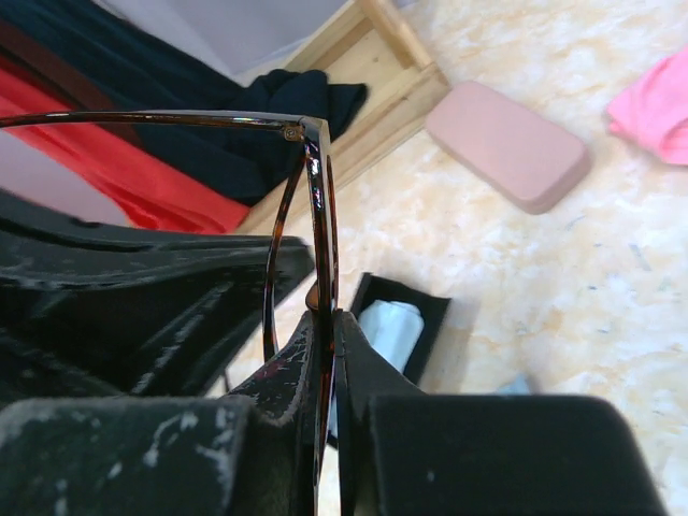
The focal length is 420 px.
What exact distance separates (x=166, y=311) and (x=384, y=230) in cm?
34.5

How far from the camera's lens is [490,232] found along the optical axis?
388 mm

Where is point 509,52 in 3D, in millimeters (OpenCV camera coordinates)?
(178, -225, 449)

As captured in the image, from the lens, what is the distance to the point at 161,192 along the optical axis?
42.0 cm

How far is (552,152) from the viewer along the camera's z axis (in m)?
0.35

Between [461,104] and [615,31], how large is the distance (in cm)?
14.8

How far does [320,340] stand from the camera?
0.11 meters

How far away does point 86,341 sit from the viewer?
0.407ft

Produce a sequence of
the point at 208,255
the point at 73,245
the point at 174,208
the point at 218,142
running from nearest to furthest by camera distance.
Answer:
the point at 73,245 < the point at 208,255 < the point at 174,208 < the point at 218,142

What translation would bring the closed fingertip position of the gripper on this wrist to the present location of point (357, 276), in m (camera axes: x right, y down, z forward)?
(0.019, -0.003, 0.313)

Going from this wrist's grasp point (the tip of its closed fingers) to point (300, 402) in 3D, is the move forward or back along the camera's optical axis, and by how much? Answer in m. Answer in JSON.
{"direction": "back", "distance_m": 0.077}

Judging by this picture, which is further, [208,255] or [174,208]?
[174,208]

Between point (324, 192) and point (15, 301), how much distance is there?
0.09 m

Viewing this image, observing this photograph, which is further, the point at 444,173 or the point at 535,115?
the point at 444,173

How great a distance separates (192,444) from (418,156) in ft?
1.54

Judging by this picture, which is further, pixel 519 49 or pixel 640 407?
pixel 519 49

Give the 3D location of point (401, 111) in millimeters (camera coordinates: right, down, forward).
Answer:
(62, -162, 454)

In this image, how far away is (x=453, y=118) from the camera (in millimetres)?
424

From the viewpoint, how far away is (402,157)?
19.07 inches

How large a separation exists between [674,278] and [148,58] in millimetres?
601

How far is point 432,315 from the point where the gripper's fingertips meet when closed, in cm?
24.8

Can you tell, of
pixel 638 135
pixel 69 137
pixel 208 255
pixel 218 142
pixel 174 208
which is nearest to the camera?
pixel 208 255

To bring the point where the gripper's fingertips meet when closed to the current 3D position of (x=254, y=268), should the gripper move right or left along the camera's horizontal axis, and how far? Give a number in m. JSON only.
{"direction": "left", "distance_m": 0.028}

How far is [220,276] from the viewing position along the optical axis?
0.470 ft

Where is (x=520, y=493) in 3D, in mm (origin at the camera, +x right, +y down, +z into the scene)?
(13, 16, 30)

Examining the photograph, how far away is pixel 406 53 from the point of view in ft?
1.61

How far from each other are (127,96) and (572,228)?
40.9 centimetres
